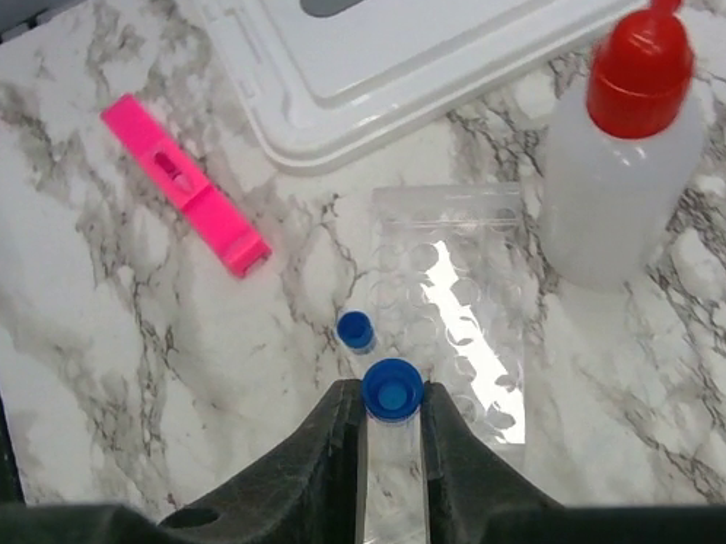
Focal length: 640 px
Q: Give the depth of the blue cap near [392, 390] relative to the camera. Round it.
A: 14 cm.
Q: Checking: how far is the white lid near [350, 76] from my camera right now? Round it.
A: 37 cm.
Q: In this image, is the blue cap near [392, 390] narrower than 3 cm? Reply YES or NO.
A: YES.
